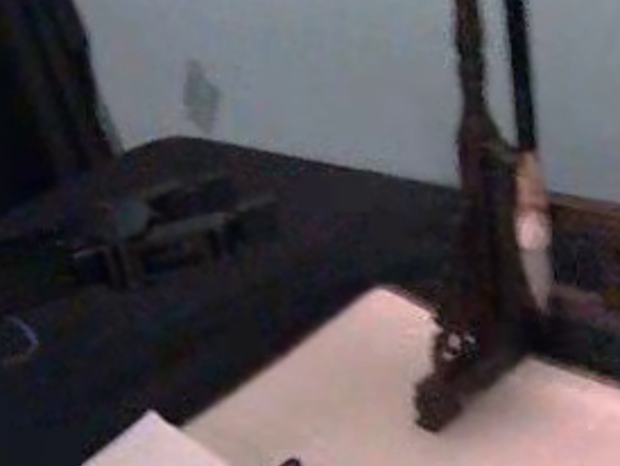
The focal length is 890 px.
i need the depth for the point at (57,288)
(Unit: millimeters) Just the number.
394
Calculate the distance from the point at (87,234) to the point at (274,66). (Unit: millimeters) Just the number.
414
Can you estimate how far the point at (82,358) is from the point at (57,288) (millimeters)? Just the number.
196
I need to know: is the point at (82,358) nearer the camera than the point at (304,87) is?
Yes.
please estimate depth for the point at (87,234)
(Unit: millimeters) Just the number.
396
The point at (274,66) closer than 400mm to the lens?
No.
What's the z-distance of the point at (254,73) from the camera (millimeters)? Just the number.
806
